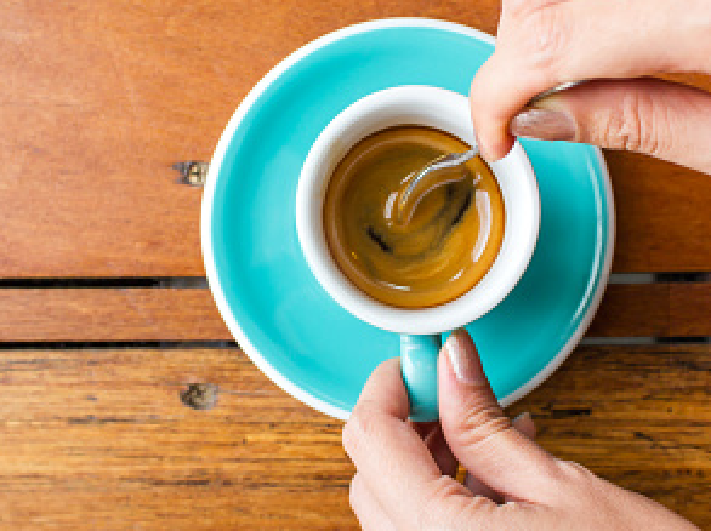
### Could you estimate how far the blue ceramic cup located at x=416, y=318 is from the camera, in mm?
308mm

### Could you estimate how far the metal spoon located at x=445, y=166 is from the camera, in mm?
339mm

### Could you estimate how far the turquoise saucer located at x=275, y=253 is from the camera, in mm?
346mm

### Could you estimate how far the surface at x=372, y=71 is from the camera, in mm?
345mm

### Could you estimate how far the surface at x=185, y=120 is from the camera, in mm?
362mm

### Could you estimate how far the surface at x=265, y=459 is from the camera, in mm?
361mm

